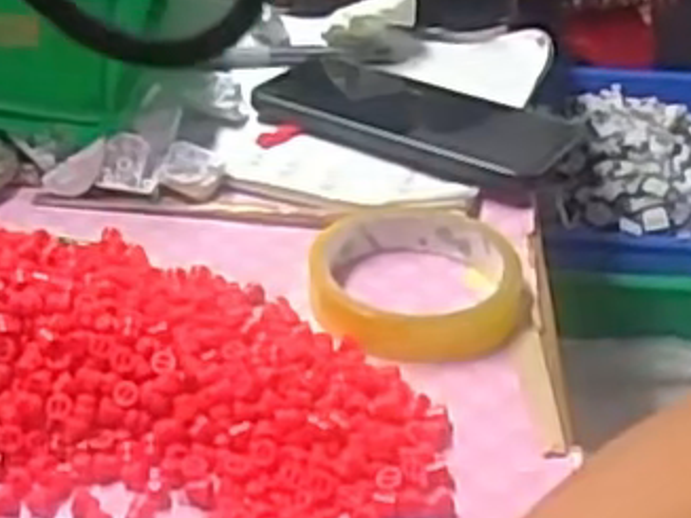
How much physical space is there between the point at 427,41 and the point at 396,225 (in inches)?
8.81

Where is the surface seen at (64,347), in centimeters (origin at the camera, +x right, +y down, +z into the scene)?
(-10.8, 3.4, 47.6)

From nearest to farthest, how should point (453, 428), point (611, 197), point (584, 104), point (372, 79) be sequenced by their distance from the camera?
1. point (453, 428)
2. point (372, 79)
3. point (611, 197)
4. point (584, 104)

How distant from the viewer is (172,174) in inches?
24.28

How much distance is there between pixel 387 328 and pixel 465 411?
0.049 metres

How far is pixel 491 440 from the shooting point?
0.479 metres

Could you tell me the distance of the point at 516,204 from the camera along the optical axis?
0.619 m

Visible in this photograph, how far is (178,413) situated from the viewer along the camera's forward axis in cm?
46.6

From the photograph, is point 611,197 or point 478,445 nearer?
point 478,445

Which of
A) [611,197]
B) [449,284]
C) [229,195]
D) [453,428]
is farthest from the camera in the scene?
[611,197]

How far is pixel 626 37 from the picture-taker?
6.728 ft

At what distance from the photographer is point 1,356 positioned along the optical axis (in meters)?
0.472

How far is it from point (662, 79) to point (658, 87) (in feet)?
0.082

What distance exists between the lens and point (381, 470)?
45.1 centimetres

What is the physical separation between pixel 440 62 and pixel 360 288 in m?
0.258

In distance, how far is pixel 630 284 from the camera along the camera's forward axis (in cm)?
100.2

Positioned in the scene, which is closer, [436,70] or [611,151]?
[436,70]

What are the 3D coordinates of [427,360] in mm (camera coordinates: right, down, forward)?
(33, 41, 517)

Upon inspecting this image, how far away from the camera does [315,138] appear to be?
0.664m

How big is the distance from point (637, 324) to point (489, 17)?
31.6cm

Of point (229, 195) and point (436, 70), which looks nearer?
point (229, 195)

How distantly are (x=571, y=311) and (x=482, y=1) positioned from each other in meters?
0.299

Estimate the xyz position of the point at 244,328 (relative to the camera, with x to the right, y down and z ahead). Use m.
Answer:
(-0.041, 0.028, 0.504)
